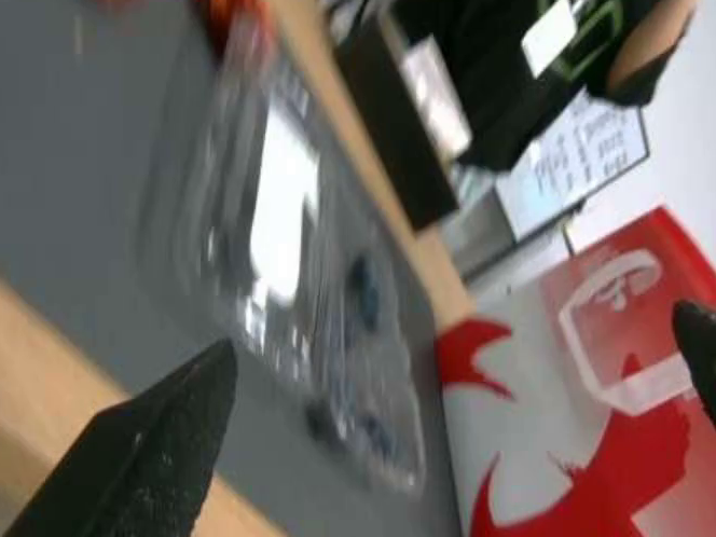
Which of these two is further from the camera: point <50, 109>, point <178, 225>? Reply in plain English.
Point <178, 225> is more distant.
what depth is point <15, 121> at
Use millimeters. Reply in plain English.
The depth is 205mm.
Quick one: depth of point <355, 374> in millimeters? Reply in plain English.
Close to 381mm.
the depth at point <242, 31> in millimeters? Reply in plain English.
Maybe 364mm.
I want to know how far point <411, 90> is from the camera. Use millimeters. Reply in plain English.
Estimated at 694mm.
